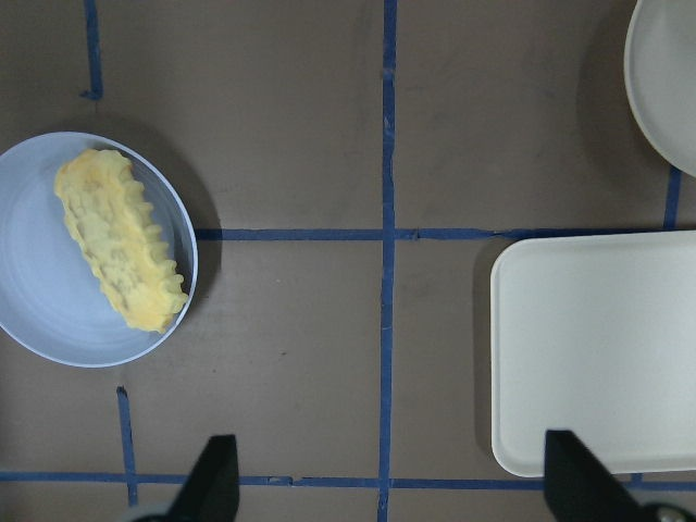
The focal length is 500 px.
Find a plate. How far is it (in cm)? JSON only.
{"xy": [57, 312], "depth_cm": 45.9}
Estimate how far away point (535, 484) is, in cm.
47.7
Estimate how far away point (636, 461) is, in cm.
46.5
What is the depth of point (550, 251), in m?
0.43
